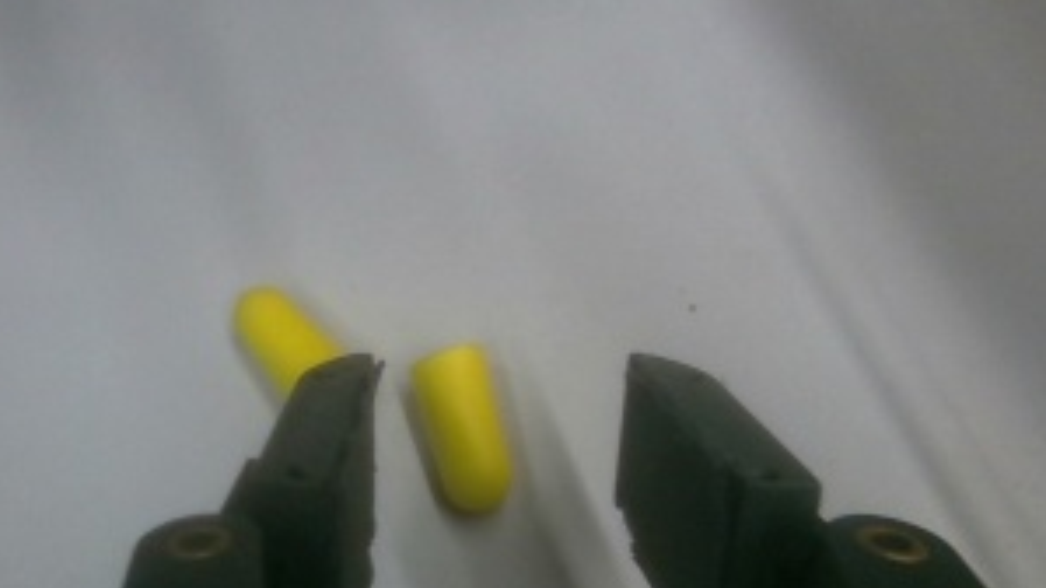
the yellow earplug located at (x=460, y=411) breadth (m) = 0.012
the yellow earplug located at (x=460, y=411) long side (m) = 0.026
